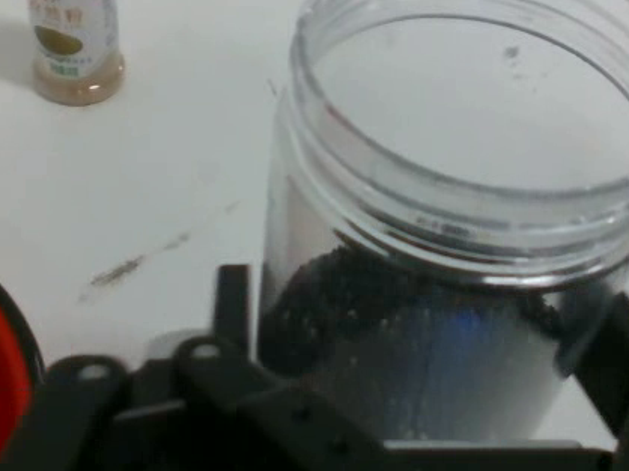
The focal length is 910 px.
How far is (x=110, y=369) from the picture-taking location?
0.136 meters

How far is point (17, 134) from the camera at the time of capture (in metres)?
0.363

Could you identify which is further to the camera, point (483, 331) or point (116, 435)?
point (483, 331)

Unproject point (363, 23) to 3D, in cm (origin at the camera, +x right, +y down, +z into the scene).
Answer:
(0.8, -3.7, 15.7)

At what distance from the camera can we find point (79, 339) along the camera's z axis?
1.002ft

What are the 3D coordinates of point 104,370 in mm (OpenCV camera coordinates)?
(-31, 20, 136)

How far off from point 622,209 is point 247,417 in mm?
60

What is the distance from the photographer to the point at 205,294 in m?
0.322

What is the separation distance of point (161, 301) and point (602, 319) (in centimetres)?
18.1

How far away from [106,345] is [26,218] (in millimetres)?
65

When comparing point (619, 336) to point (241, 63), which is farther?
point (241, 63)

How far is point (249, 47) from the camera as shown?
0.409 metres

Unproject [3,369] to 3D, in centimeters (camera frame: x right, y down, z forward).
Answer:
(-8.0, 3.5, 23.3)

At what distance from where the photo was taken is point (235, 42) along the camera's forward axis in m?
0.411

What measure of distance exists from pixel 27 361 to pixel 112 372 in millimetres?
105

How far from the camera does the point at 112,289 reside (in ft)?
1.047

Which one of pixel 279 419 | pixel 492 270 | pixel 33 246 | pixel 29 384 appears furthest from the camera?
pixel 33 246

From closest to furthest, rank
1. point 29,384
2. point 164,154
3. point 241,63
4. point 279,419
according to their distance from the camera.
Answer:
point 279,419 → point 29,384 → point 164,154 → point 241,63

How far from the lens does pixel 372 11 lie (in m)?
0.157

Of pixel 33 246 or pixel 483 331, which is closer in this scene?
pixel 483 331

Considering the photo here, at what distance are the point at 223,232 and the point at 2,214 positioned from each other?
0.083 metres

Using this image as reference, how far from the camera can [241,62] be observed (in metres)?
0.402
